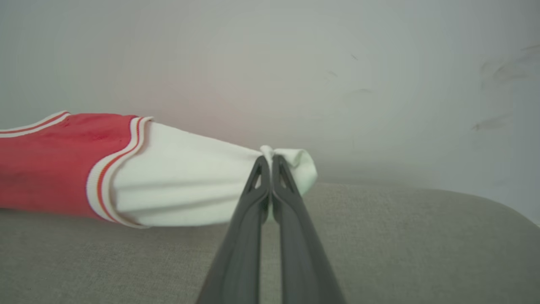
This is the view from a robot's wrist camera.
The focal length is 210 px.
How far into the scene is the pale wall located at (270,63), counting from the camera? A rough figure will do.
30cm from the camera.
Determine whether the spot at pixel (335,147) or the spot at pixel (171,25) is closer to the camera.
I'd say the spot at pixel (171,25).
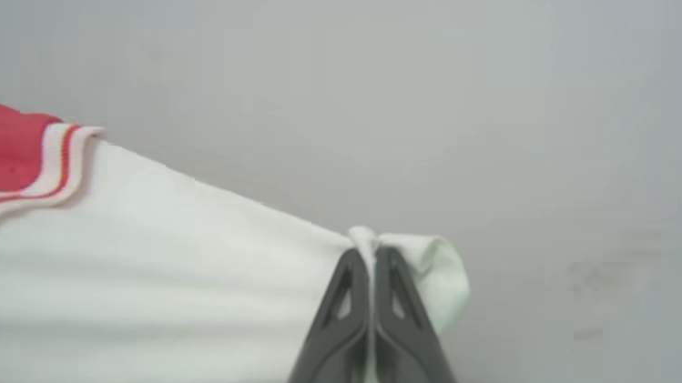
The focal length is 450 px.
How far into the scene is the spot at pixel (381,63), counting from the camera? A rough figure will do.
36cm from the camera.
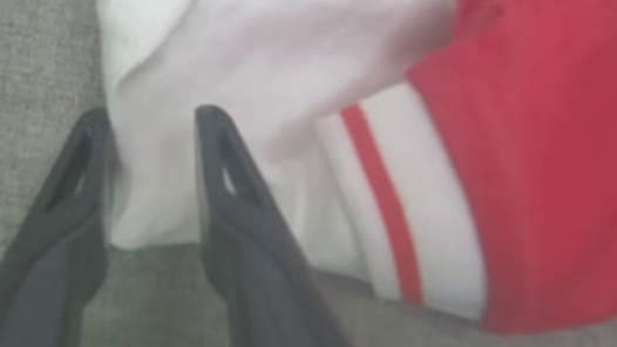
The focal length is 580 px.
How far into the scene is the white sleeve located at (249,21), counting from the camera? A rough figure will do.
12cm from the camera.
